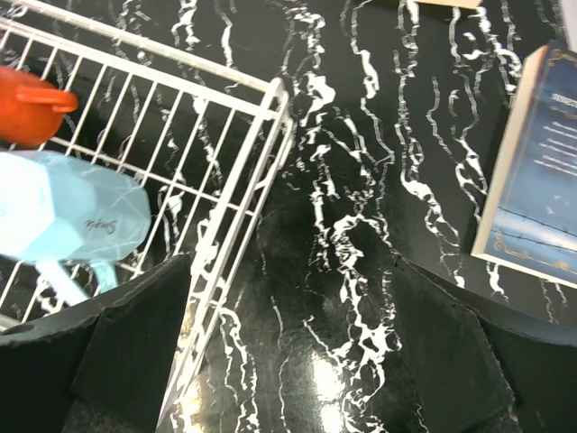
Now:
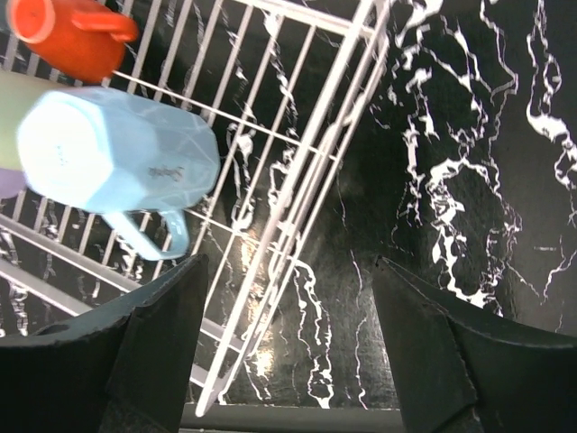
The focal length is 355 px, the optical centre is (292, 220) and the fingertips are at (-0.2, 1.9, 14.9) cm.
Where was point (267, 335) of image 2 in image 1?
[194, 384]
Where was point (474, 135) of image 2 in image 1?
[365, 196]
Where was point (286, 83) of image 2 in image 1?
[211, 152]
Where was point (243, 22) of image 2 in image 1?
[175, 102]
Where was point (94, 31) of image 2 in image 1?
[37, 103]
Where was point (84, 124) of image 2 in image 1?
[29, 180]
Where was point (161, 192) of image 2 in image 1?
[95, 244]
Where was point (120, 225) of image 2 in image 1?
[51, 274]
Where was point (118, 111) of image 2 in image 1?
[61, 171]
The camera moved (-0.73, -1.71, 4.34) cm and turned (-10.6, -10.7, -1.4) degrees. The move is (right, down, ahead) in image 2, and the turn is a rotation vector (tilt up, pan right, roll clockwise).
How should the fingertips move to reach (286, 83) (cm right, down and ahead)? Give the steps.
In image 1: (211, 152)
Lens distortion: small
Corrected for the turn = (211, 152) rotated by (10.6, 10.7, 1.4) degrees = (279, 82)
Parallax in x = 279 − 286 = -7 px, too small to triangulate
Estimated depth ≈ 31.0 cm
Right of the camera = (x − centre x) × depth / focal length = (286 − 292) × 31.0 / 355 = -0.5 cm
Down from the camera = (y − centre y) × depth / focal length = (83 − 220) × 31.0 / 355 = -12.0 cm
From the fingertips = (right, down, depth) − fingertips = (-0.5, -12.0, 31.0) − (-0.2, 1.9, 14.9) = (-0.3, -13.9, 16.1) cm
Between the fingers? no
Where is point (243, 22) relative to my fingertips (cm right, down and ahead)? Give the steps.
In image 1: (175, 102)
Lens distortion: small
Corrected for the turn = (175, 102) rotated by (10.6, 10.7, 1.4) degrees = (242, 28)
Parallax in y = 28 − 22 = 6 px, too small to triangulate
Estimated depth ≈ 31.3 cm
Right of the camera ≈ -4.3 cm
Down from the camera ≈ -17.7 cm
From the fingertips = (right, down, depth) − fingertips = (-4.3, -17.7, 31.3) − (-0.2, 1.9, 14.9) = (-4.1, -19.6, 16.4) cm
Between the fingers? no
